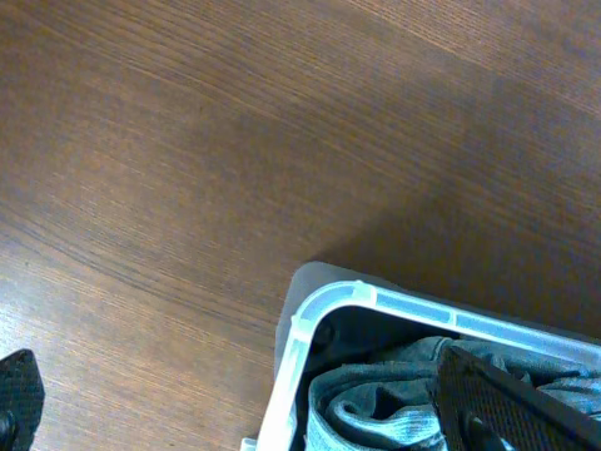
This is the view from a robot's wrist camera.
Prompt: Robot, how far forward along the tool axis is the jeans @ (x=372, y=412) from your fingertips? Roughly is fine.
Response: 8 cm

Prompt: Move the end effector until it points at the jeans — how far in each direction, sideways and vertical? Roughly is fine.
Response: 7 cm to the right, then 11 cm down

